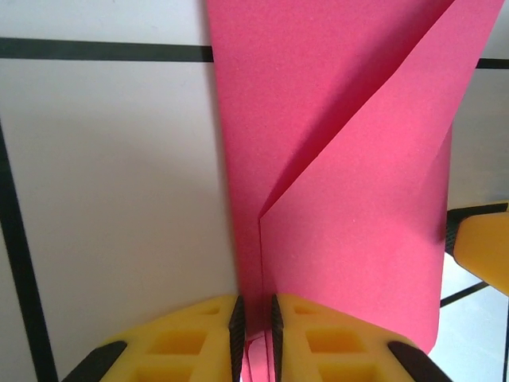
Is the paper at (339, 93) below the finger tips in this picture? no
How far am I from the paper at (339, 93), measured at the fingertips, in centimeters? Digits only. 7
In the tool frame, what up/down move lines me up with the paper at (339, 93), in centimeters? up 6
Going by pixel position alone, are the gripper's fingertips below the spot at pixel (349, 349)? no
